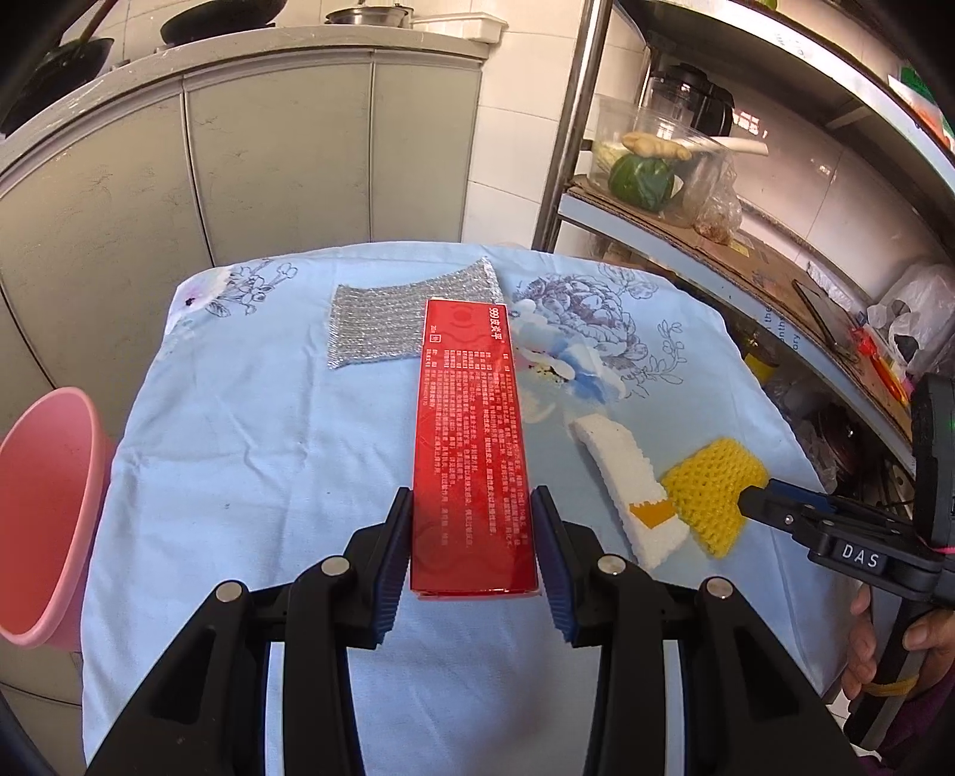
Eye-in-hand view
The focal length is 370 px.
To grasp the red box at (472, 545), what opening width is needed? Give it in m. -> 0.039 meters
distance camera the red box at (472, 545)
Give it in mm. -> 111 millimeters
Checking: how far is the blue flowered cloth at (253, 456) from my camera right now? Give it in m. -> 0.179 meters
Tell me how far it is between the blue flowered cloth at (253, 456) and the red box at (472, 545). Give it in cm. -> 14.2 centimeters
